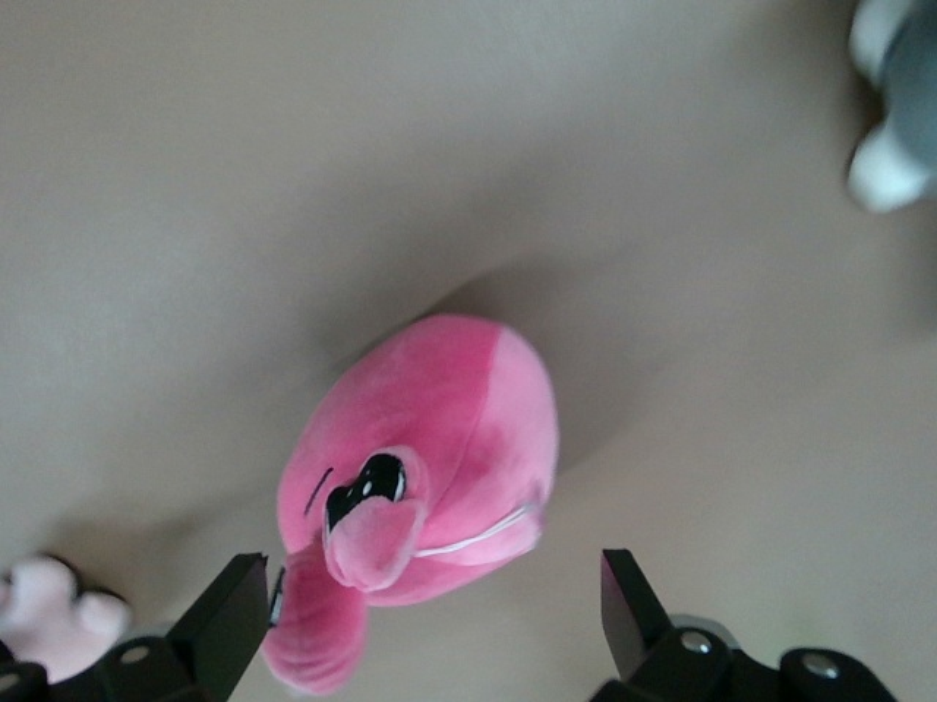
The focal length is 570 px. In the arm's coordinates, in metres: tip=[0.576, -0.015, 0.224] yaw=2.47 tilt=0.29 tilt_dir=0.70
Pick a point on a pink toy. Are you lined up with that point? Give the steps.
Pink toy: pixel (426, 455)
Where the gripper would land: (461, 376)
Error right in the picture ≈ -0.013 m
Error up in the picture ≈ -0.018 m
Picture right, in the arm's axes = (cos(yaw), sin(yaw)) = (cos(2.47), sin(2.47)) = (-0.783, 0.622)
Picture up, in the arm's axes = (-sin(yaw), cos(yaw)) = (-0.622, -0.783)
Move = error right × picture right + error up × picture up = -0.013 × (-0.783, 0.622) + (-0.018) × (-0.622, -0.783) = (0.021, 0.006) m
New position = tip + move = (0.576, -0.015) + (0.021, 0.006) = (0.597, -0.009) m
Length of the move = √(0.021² + 0.006²) = 0.022 m
Lined up (within 0.02 m)? 0.022 ≥ 0.02, so no
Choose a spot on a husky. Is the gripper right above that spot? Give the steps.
Husky: pixel (896, 103)
Where the gripper would land: (461, 376)
Error right in the picture ≈ 0.213 m
Error up in the picture ≈ 0.124 m
Picture right, in the arm's axes = (cos(yaw), sin(yaw)) = (cos(2.47), sin(2.47)) = (-0.783, 0.622)
Picture up, in the arm's axes = (-sin(yaw), cos(yaw)) = (-0.622, -0.783)
Move = error right × picture right + error up × picture up = 0.213 × (-0.783, 0.622) + 0.124 × (-0.622, -0.783) = (-0.244, 0.035) m
New position = tip + move = (0.576, -0.015) + (-0.244, 0.035) = (0.332, 0.020) m
Length of the move = √((-0.244)² + 0.035²) = 0.246 m
Lined up (within 0.02 m)? 0.246 ≥ 0.02, so no
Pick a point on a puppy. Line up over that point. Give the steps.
Puppy: pixel (51, 616)
Where the gripper would land: (461, 376)
Error right in the picture ≈ -0.327 m
Error up in the picture ≈ -0.235 m
Picture right, in the arm's axes = (cos(yaw), sin(yaw)) = (cos(2.47), sin(2.47)) = (-0.783, 0.622)
Picture up, in the arm's axes = (-sin(yaw), cos(yaw)) = (-0.622, -0.783)
Move = error right × picture right + error up × picture up = -0.327 × (-0.783, 0.622) + (-0.235) × (-0.622, -0.783) = (0.402, -0.019) m
New position = tip + move = (0.576, -0.015) + (0.402, -0.019) = (0.978, -0.034) m
Length of the move = √(0.402² + (-0.019)²) = 0.402 m
Already lined up (within 0.02 m)? 0.402 ≥ 0.02, so no
